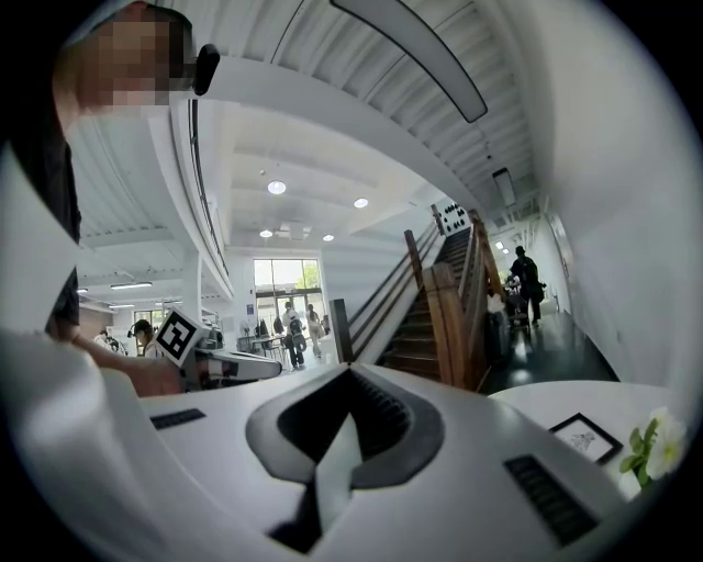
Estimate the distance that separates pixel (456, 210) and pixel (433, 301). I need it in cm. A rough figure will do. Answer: 681 cm
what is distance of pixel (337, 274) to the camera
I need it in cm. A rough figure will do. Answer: 229 cm
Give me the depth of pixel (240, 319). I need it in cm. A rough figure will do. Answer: 568 cm
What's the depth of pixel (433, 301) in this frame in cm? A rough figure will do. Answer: 96 cm
